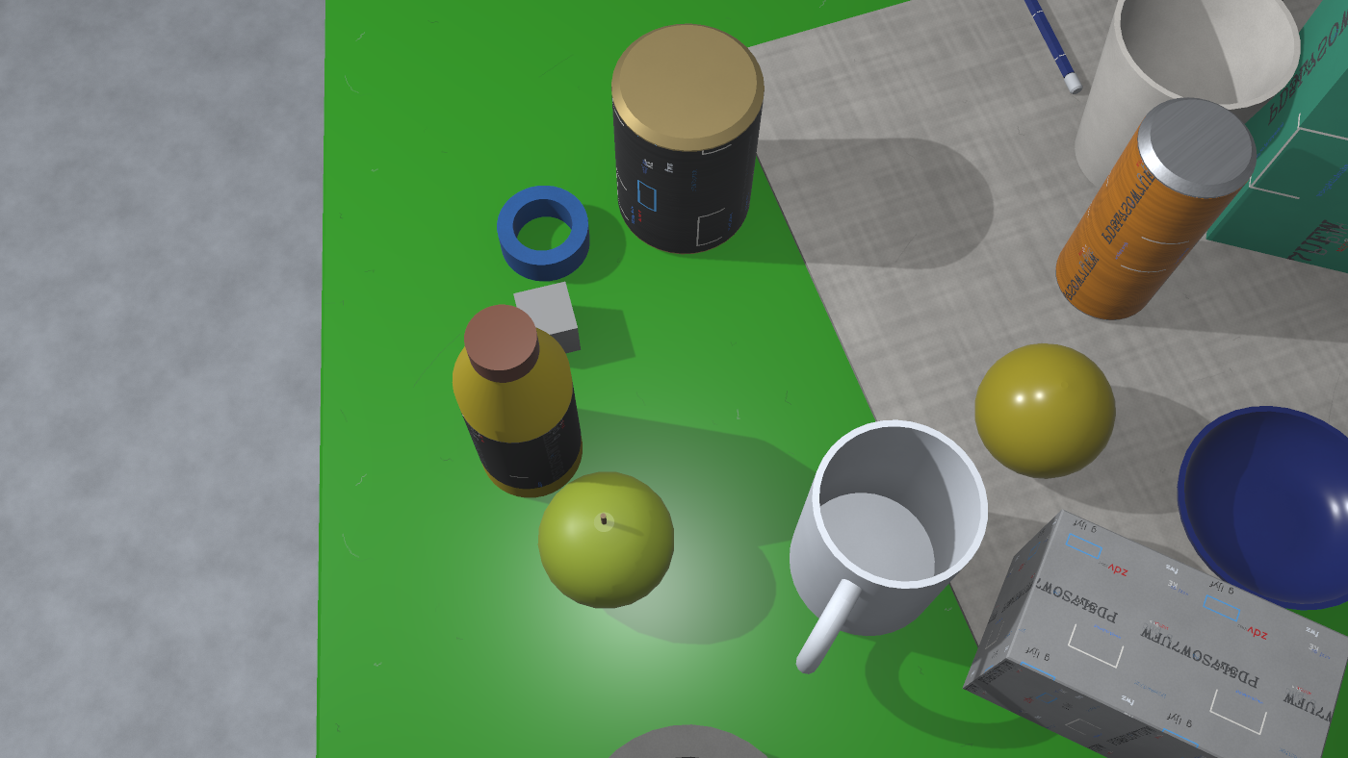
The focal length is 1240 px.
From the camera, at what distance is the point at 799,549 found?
1.883ft

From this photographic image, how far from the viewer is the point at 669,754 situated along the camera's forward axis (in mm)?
558

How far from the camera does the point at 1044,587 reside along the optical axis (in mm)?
528

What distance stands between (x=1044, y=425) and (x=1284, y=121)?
0.646 feet

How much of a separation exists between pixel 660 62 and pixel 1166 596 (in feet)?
1.100

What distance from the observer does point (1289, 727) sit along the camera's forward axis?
19.95 inches

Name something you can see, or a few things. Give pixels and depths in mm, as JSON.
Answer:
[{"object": "can", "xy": [1154, 206], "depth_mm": 566}]

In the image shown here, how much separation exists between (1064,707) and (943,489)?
0.108 m

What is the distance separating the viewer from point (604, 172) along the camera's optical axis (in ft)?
2.311

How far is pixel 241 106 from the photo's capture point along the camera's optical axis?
5.386 ft

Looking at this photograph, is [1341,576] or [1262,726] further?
[1341,576]

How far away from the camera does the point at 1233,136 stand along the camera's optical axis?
0.556 m

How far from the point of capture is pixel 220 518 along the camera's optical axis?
1.423m

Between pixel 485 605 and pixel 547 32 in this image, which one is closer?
pixel 485 605

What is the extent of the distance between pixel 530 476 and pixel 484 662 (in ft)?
0.301

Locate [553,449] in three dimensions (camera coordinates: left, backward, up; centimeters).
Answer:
(5.6, -57.8, -3.3)

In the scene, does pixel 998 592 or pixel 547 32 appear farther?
pixel 547 32

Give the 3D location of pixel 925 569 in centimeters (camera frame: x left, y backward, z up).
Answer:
(-12.4, -61.0, -9.4)
